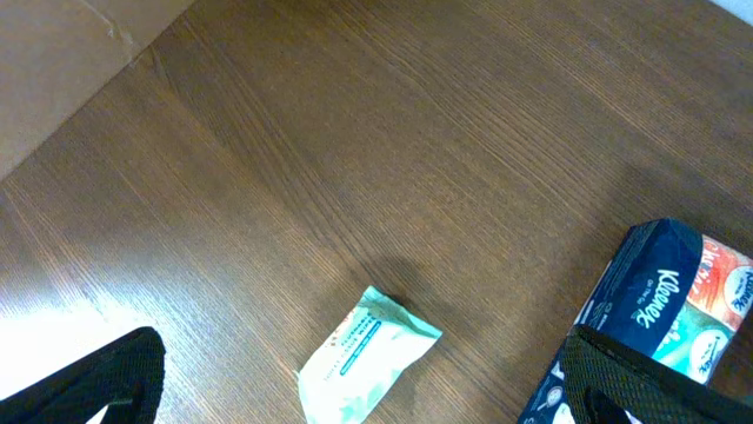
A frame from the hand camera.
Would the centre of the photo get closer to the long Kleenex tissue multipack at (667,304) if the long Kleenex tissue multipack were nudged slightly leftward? yes
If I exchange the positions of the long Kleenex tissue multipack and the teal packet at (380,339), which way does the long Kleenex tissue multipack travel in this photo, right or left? left
